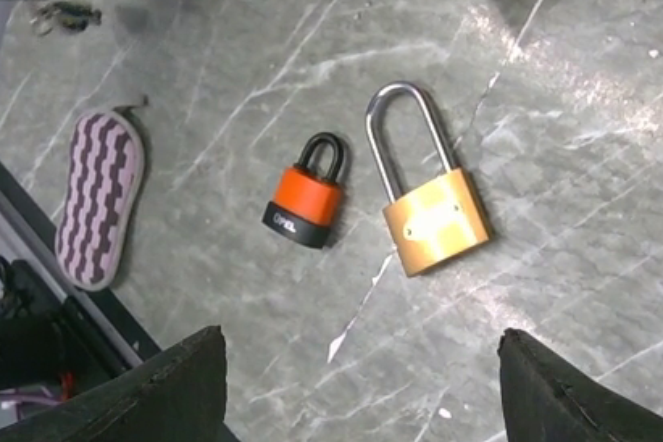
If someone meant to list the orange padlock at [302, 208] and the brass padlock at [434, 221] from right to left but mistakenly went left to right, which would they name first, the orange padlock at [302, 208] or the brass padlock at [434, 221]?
the orange padlock
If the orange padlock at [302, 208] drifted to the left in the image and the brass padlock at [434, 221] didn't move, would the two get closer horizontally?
no
